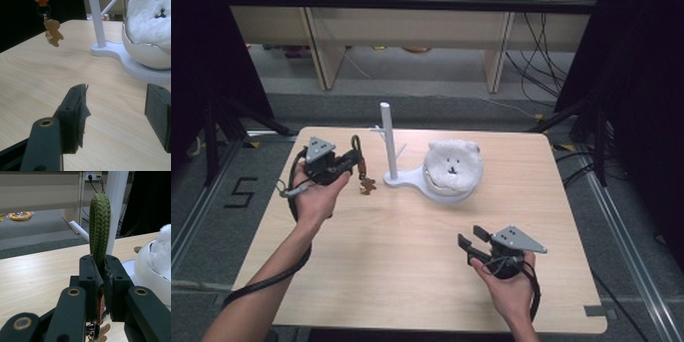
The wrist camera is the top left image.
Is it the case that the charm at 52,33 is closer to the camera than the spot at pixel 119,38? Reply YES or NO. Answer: YES
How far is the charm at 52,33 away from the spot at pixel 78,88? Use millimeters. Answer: ~251 mm
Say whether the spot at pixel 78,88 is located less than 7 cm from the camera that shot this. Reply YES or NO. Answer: NO
